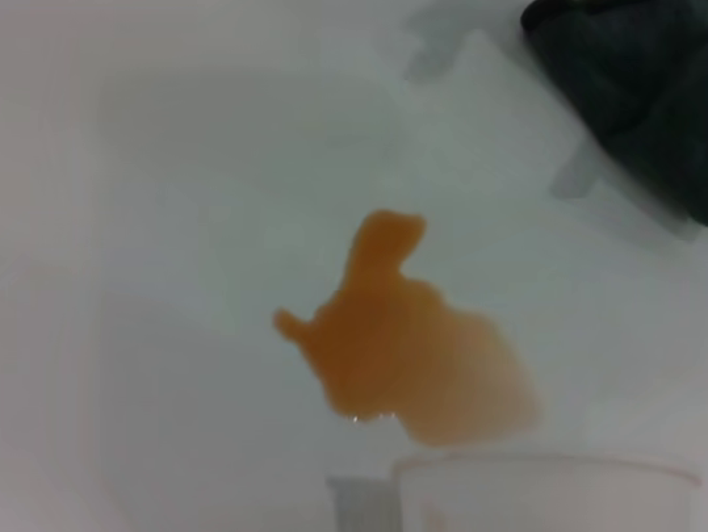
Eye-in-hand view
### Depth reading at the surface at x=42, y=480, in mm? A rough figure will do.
About 205 mm.

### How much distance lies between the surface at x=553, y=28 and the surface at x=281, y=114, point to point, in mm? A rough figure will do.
About 117 mm.

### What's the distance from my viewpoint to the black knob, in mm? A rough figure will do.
Black knob not found.

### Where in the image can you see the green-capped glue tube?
Green-capped glue tube not visible.

